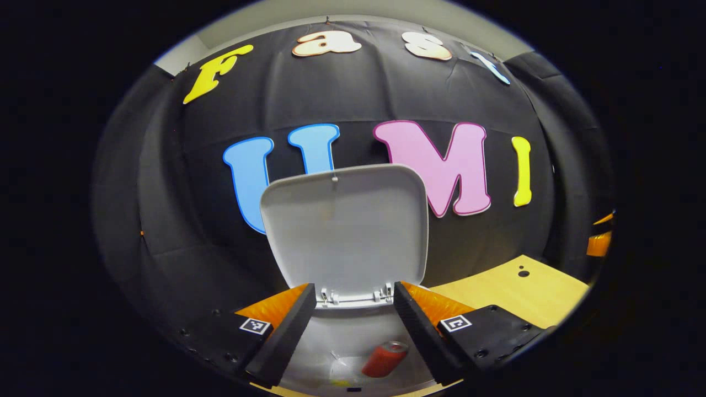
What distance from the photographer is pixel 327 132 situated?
397 mm

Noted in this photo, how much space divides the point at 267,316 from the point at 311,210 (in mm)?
130

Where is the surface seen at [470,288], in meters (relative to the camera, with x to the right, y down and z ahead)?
(0.441, 0.359, 0.480)

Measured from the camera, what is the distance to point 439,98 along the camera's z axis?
0.373 meters

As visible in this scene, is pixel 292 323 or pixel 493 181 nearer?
pixel 292 323

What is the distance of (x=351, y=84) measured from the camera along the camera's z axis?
1.207ft

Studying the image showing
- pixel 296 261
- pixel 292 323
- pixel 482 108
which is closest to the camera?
pixel 292 323

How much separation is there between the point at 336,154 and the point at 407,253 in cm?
31.9

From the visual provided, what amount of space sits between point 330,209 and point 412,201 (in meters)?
0.091

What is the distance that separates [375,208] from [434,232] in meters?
0.367

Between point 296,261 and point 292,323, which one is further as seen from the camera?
point 296,261

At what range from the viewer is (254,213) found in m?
0.438

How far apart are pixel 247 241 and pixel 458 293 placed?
747 millimetres

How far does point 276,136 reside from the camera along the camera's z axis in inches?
15.62

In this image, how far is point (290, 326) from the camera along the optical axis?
0.073 meters

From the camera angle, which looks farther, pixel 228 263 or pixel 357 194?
pixel 228 263

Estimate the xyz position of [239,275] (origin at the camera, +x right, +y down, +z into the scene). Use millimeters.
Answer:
(-422, 300, 500)

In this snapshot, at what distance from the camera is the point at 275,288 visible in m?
0.522

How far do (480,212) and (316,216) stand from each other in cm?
52.0

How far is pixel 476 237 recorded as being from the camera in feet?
1.576

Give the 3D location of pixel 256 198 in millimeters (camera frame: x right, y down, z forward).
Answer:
(-263, -16, 427)

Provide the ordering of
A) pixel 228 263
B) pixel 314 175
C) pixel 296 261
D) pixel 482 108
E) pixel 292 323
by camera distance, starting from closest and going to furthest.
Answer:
pixel 292 323
pixel 314 175
pixel 296 261
pixel 482 108
pixel 228 263

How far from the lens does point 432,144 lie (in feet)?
1.328
